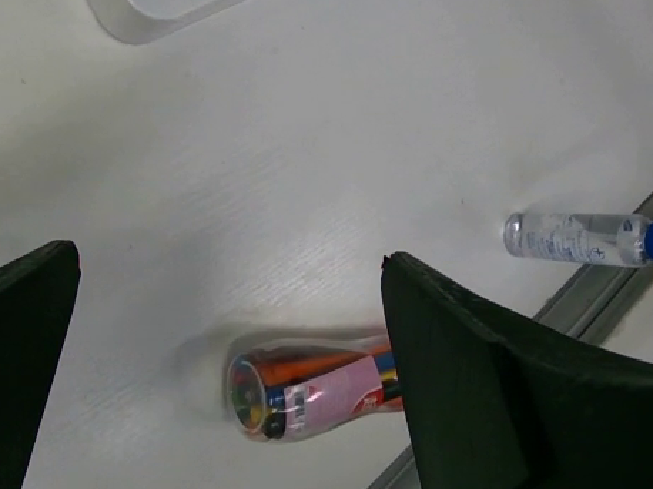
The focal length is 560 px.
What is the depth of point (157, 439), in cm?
27.1
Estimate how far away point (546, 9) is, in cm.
42.4
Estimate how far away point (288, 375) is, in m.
0.262
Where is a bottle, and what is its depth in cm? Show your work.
Pixel: (580, 238)
Edge pixels: (604, 215), (604, 264)
Size in the image = 264 - 215 = 49 px
True size: about 3.0 cm
Depth = focal length * true size / size in the image = 560 * 3.0 / 49 = 34.3 cm
